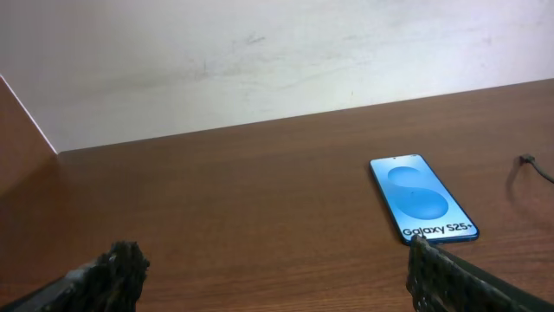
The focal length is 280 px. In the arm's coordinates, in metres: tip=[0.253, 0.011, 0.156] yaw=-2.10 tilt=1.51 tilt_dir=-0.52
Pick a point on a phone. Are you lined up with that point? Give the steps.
Phone: pixel (428, 213)
Where the gripper would land, going straight down: below the image
Offset right in the image ≈ 0.145 m
Offset up in the image ≈ 0.173 m
Image right, in the arm's axes = (cos(yaw), sin(yaw)) = (cos(-2.10), sin(-2.10)) = (-0.505, -0.863)
Image up, in the arm's axes = (-sin(yaw), cos(yaw)) = (0.863, -0.505)
Move = offset right * image right + offset up * image up = 0.145 * (-0.505, -0.863) + 0.173 * (0.863, -0.505) = (0.076, -0.212) m
Target = tip + move = (0.253, 0.011) + (0.076, -0.212) = (0.329, -0.201) m
Length of the move = sqrt(0.076^2 + (-0.212)^2) = 0.225 m
Lined up (within 0.02 m)? 0.225 >= 0.02, so no
